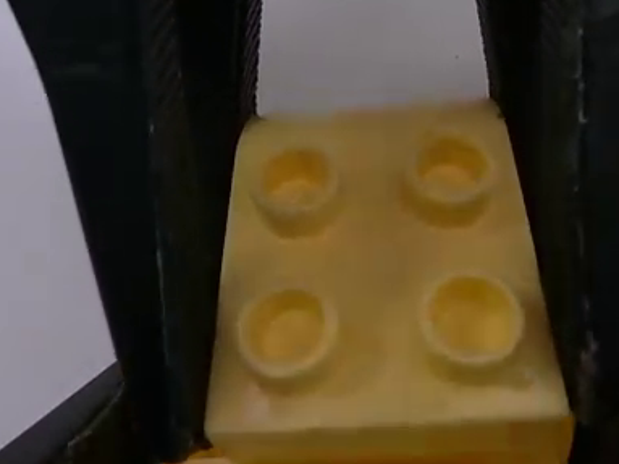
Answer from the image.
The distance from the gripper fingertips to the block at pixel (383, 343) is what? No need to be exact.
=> Approx. 0.04 m
